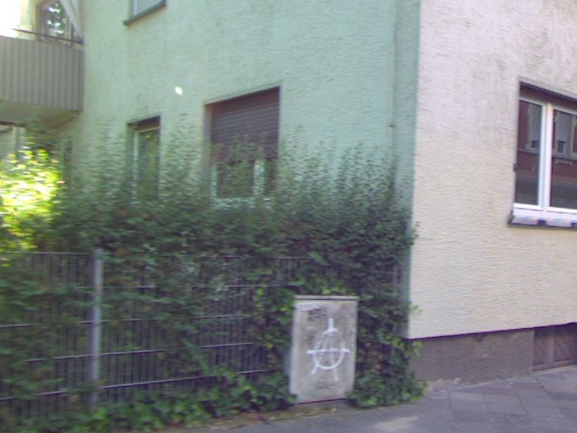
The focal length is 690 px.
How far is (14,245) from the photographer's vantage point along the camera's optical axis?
4212 millimetres

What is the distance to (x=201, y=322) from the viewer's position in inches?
190

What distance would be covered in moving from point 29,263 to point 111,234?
1.64ft

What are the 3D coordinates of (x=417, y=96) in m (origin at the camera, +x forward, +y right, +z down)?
(5.77, 1.09, -0.96)

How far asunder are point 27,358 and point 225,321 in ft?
4.36

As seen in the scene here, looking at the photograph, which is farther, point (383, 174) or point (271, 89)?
point (271, 89)

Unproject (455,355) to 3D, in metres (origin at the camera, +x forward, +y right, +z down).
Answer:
(6.19, 1.53, 1.23)

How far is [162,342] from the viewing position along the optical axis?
186 inches

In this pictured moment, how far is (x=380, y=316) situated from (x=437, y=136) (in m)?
1.57

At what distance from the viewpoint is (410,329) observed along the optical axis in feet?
18.9

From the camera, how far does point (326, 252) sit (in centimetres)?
547

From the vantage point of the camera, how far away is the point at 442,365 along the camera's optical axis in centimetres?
604

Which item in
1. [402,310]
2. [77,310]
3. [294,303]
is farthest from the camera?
[402,310]

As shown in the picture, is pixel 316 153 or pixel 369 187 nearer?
pixel 369 187

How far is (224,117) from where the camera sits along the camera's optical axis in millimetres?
8528

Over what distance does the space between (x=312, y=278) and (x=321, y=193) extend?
75 centimetres

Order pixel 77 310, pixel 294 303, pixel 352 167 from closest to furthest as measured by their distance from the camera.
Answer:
pixel 77 310 → pixel 294 303 → pixel 352 167

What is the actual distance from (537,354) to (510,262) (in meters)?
1.24

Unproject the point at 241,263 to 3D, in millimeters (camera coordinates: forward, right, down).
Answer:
(5108, -334, 331)

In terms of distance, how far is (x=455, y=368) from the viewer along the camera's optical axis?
6.16m

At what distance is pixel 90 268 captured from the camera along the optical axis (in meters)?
4.44

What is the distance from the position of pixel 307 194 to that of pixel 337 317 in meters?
1.25

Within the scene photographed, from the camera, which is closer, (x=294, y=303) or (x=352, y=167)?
(x=294, y=303)
